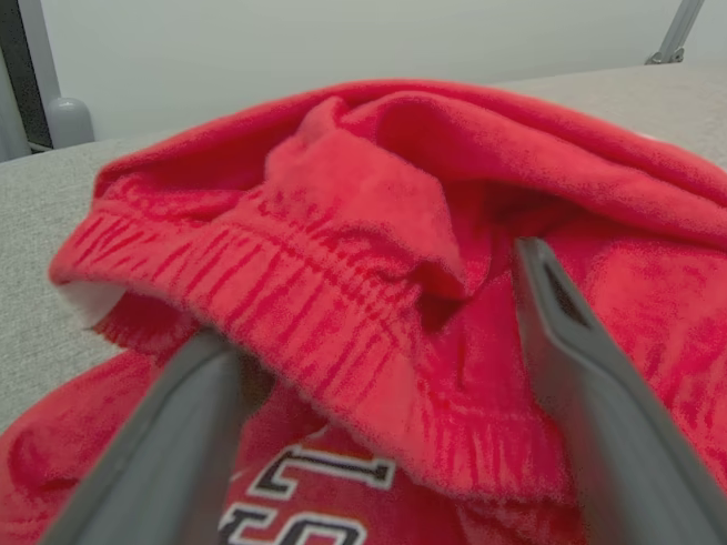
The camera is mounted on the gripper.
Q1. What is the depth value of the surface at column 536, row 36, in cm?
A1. 81.5

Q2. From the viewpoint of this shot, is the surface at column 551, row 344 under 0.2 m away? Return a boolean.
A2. True

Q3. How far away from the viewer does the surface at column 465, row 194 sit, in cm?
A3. 11.2

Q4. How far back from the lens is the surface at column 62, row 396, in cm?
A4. 16.2

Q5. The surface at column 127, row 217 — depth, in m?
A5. 0.109

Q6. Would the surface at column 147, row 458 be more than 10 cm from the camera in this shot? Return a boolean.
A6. False

